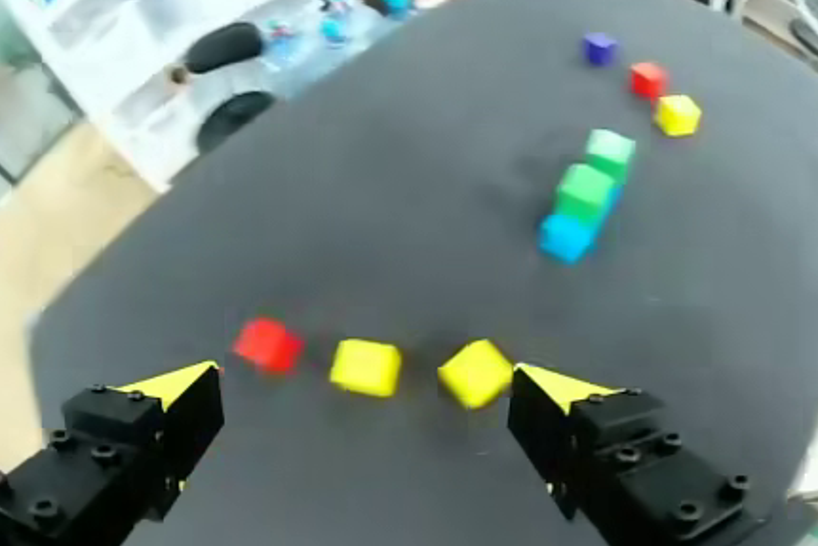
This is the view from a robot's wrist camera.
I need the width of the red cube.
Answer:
The breadth of the red cube is about 5 cm.
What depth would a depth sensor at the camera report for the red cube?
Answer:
The camera is separated from the red cube by 27 cm.
